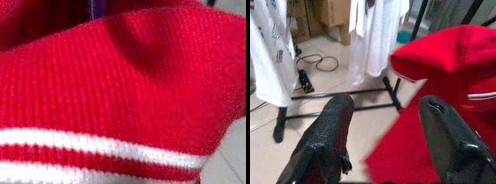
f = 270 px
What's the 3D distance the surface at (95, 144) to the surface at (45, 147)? about 0.9 centimetres
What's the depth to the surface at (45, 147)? about 4.7 centimetres
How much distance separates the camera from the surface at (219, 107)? about 5.9 centimetres
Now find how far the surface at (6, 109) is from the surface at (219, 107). about 4.4 centimetres
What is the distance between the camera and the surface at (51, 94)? about 5.1 centimetres
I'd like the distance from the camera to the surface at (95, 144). about 4.9 centimetres
